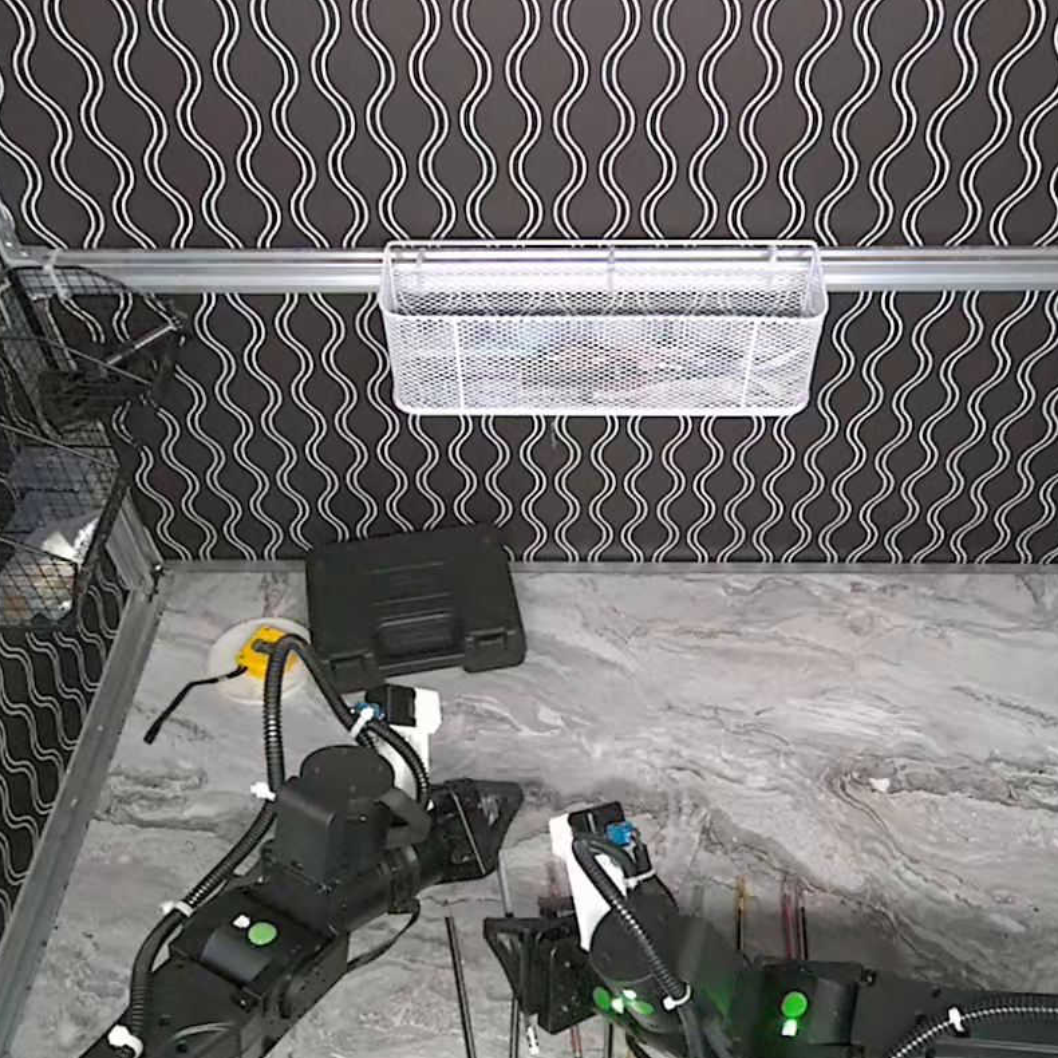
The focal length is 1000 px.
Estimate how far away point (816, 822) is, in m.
1.01
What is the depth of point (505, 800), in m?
0.78
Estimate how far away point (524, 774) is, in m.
1.04
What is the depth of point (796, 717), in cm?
109.6
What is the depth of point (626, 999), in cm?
54.6
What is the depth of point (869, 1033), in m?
0.54
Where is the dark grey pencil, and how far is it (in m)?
(461, 997), 0.891 m
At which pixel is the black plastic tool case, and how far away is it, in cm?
(435, 599), 114.1 cm
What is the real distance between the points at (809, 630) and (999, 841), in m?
0.32
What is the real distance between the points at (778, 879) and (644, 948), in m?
0.48
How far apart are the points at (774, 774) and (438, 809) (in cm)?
47.2
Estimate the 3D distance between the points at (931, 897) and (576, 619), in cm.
49.3
